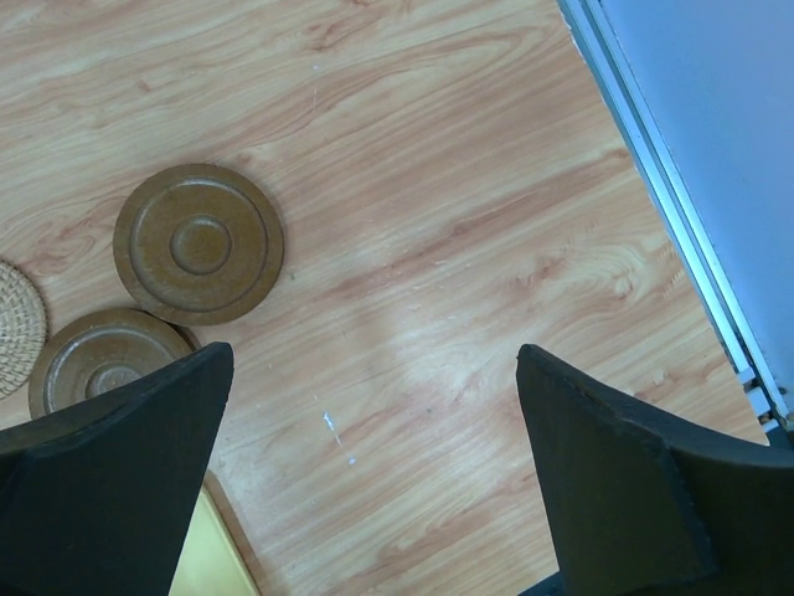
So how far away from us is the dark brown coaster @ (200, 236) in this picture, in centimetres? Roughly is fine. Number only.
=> 32
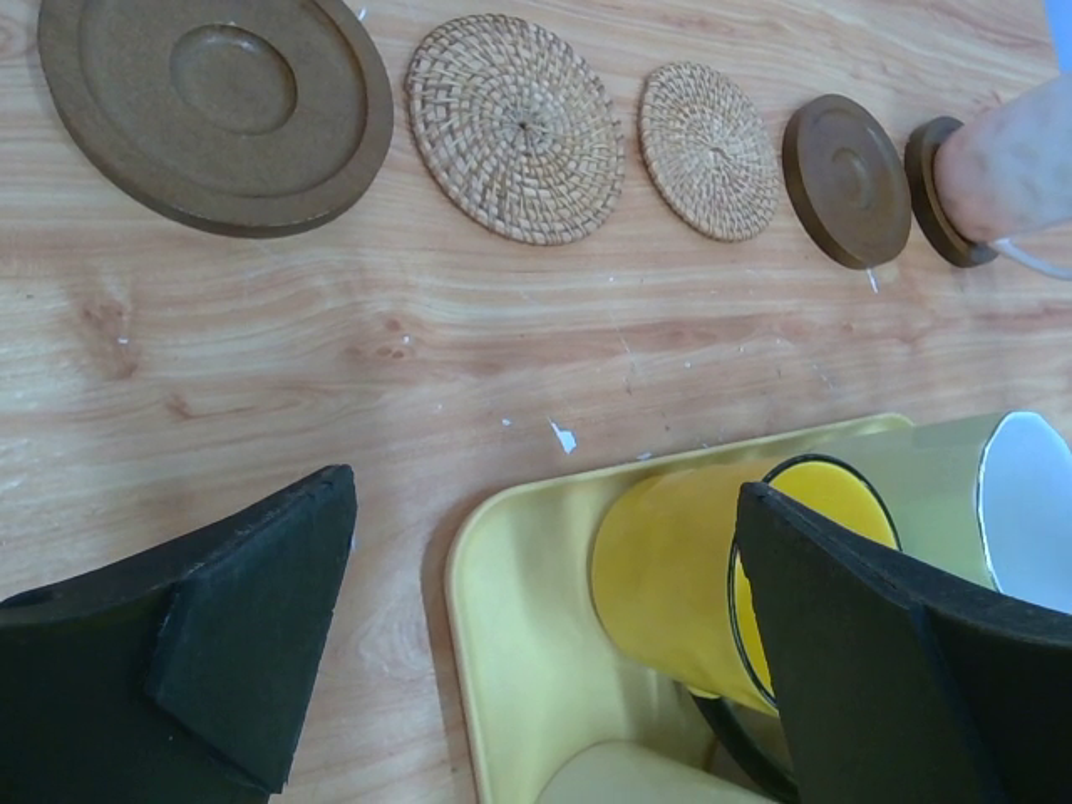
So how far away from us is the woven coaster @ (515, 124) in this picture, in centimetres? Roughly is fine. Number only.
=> 28
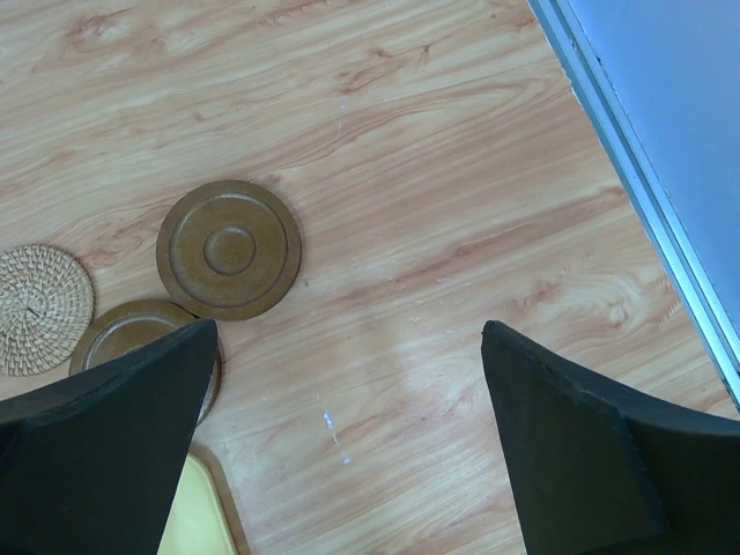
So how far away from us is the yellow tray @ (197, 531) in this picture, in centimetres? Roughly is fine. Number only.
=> 32
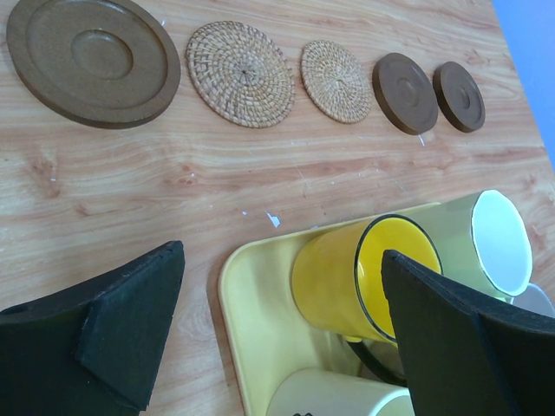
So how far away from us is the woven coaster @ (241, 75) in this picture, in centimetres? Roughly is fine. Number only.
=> 30
